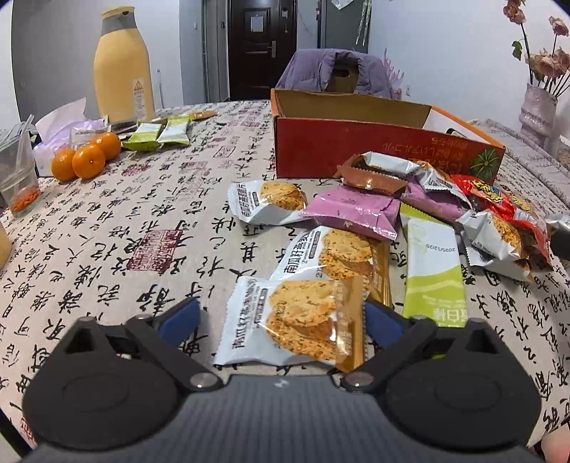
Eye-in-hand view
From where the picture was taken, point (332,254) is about 6.8 inches away.
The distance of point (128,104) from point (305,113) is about 15.2 inches.
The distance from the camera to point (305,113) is 17.8 inches.
